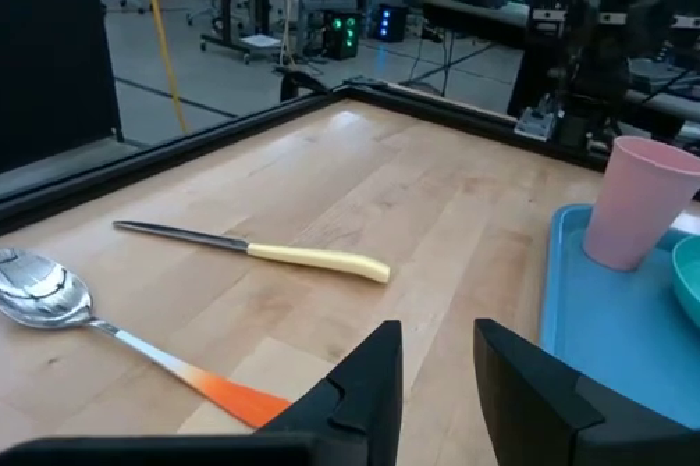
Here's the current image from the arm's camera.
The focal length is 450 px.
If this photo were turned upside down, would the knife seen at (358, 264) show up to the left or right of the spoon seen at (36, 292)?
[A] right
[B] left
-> [B] left
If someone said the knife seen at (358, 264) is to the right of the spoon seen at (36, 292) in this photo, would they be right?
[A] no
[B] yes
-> [B] yes
